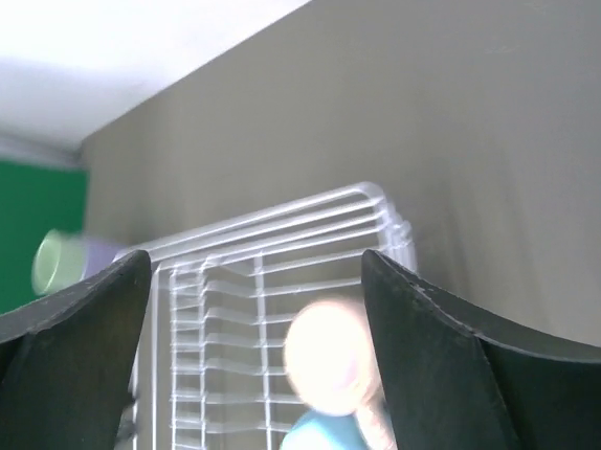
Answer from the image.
I need to move sideways to line up with the light blue cup at column 318, row 431, and the move is 1.7 inches right.
The distance between the lens and the light blue cup at column 318, row 431 is 12.2 inches.
